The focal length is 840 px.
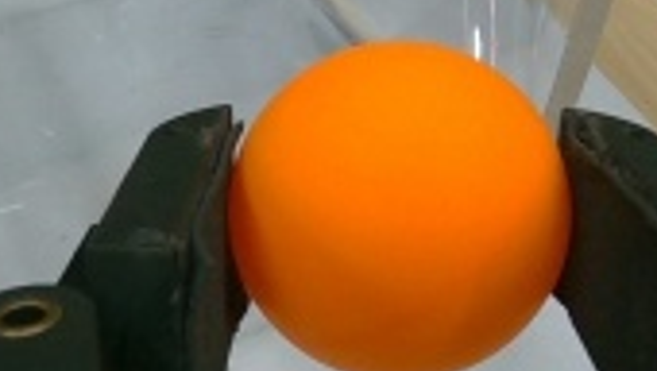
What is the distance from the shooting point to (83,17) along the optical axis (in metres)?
0.401

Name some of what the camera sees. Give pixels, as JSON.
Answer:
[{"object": "orange ball", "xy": [399, 206]}]

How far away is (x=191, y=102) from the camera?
1.236ft

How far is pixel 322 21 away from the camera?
1.367ft

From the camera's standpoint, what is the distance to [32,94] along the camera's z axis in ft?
1.211

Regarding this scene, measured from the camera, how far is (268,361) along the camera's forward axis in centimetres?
30.9

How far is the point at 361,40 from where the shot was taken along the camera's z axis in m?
0.410

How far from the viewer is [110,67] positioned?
38.3 cm

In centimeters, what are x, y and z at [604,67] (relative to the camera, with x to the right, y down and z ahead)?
(14.6, -6.3, 44.1)

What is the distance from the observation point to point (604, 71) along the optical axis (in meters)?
0.440
